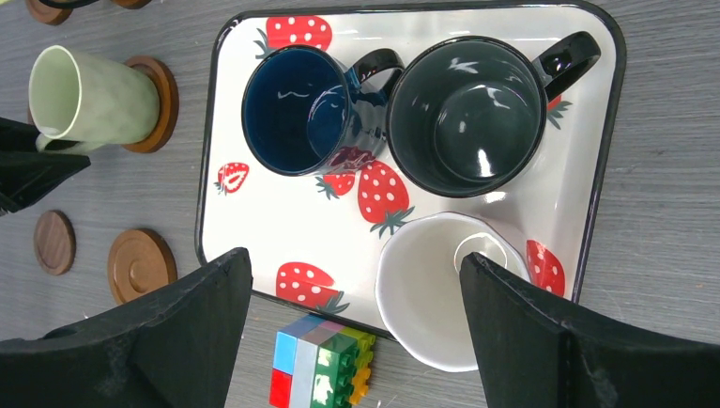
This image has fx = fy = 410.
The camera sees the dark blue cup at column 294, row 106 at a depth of 33.4 cm.
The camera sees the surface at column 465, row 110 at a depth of 30.4 cm.
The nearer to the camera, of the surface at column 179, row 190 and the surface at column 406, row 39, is the surface at column 406, row 39.
